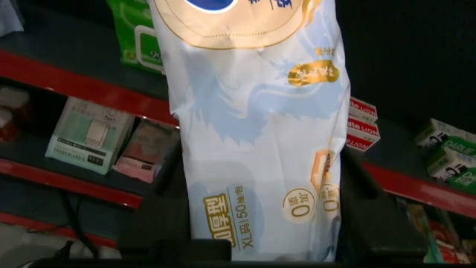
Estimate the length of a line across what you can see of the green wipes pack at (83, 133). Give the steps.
True size ≈ 17.8 cm
Edges: (57, 125), (120, 145)
Size in the image = √((120 - 57)² + (145 - 125)²) = 66 px
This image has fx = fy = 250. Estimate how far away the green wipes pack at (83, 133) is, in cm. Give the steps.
Depth = focal length · true size / size in the image = 250 · 17.8 / 66 = 67.4 cm
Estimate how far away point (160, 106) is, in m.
0.400
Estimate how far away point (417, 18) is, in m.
0.417
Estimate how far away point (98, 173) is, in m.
0.712
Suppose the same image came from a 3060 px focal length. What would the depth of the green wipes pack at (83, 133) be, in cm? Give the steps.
Depth = focal length · true size / size in the image = 3060 · 17.8 / 66 = 825.3 cm
